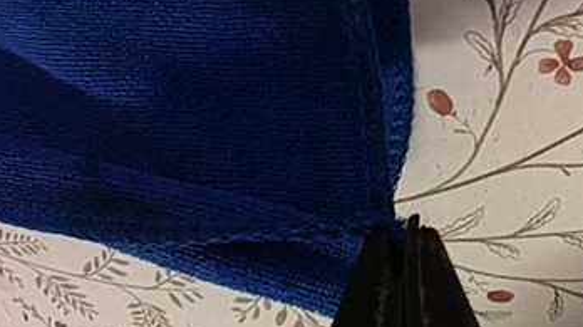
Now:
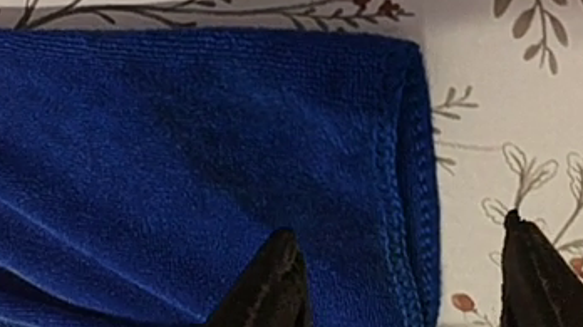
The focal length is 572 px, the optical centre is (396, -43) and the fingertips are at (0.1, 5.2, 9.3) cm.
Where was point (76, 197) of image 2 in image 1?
out of view
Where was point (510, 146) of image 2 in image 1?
out of view
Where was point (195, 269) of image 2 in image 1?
[120, 42]
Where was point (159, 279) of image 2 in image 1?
[79, 56]
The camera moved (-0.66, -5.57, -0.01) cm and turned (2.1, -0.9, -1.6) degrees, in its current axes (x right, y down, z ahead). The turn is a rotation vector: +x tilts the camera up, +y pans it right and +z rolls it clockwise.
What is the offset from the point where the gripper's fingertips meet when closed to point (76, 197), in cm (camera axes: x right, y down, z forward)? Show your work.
Same point in image 1: out of view, so can't triangulate
Estimated depth ≈ 14.0 cm
Right of the camera ≈ -9.4 cm
Down from the camera ≈ 7.0 cm
From the fingertips = (right, down, depth) − fingertips = (-9.4, 7.0, 14.0) − (0.1, 5.2, 9.3) = (-9.5, 1.8, 4.7) cm
If I closed now, would that point be between the fingertips? no
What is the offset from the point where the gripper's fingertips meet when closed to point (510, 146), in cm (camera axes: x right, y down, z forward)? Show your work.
Same point in image 1: out of view, so can't triangulate
Estimated depth ≈ 13.4 cm
Right of the camera ≈ 2.8 cm
Down from the camera ≈ 4.7 cm
From the fingertips = (right, down, depth) − fingertips = (2.8, 4.7, 13.4) − (0.1, 5.2, 9.3) = (2.7, -0.5, 4.1) cm
If I closed now, would that point be between the fingertips? no
